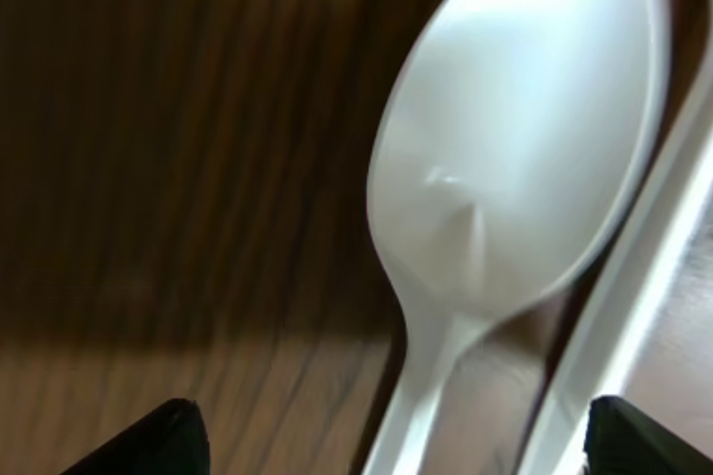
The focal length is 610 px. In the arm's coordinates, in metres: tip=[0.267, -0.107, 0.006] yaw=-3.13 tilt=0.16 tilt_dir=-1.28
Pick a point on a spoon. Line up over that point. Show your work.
Spoon: at (517, 128)
Going straight down, the gripper lands at: (390, 380)
Gap right in the image ≈ 0.021 m
Gap up in the image ≈ 0.048 m
Image right, in the arm's axes = (cos(yaw), sin(yaw)) = (cos(-3.13), sin(-3.13)) = (-1.000, -0.012)
Image up, in the arm's axes = (-sin(yaw), cos(yaw)) = (0.012, -1.000)
Move = gap right * image right + gap up * image up = 0.021 * (-1.000, -0.012) + 0.048 * (0.012, -1.000) = (-0.020, -0.048) m
Target = tip + move = (0.267, -0.107) + (-0.020, -0.048) = (0.247, -0.155) m
Distance to move = sqrt((-0.020)^2 + (-0.048)^2) = 0.052 m
Already lined up (within 0.02 m)? 0.052 >= 0.02, so no
